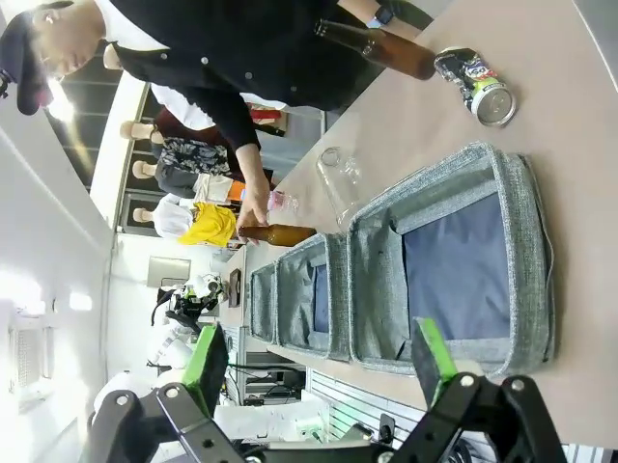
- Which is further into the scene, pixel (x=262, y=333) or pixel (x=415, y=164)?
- Pixel (x=262, y=333).
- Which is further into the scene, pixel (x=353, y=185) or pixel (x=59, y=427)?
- Pixel (x=59, y=427).
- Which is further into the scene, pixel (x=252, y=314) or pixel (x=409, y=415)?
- Pixel (x=252, y=314).
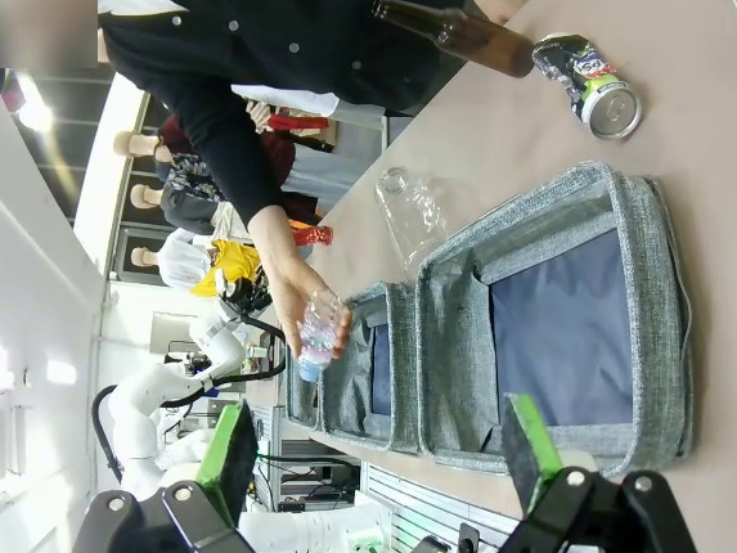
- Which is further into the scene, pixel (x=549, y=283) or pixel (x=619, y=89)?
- Pixel (x=549, y=283).
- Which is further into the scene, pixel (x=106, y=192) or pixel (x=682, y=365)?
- Pixel (x=106, y=192).
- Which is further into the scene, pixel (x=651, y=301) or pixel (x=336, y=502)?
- Pixel (x=336, y=502).
